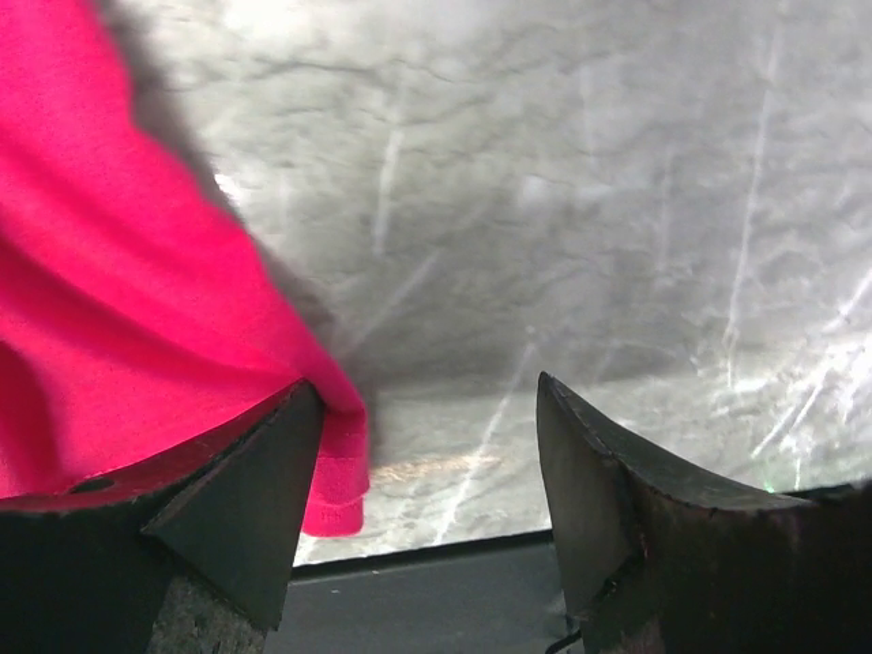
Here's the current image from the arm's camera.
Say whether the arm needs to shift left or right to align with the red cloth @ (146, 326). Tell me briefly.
Hmm, left.
